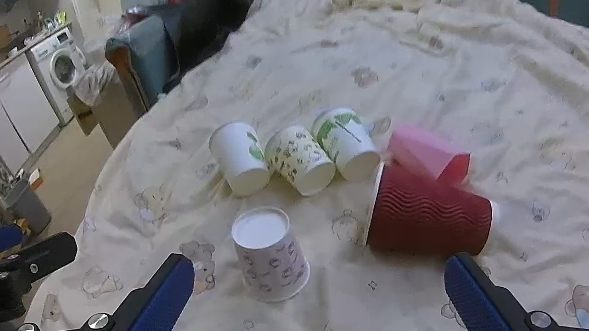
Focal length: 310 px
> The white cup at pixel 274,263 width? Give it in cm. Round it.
6
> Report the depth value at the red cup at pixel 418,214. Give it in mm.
266
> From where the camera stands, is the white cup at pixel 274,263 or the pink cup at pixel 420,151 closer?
white cup
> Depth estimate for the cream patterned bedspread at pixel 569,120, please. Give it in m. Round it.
0.40
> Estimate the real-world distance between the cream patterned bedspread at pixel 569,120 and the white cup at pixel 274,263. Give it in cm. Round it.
53
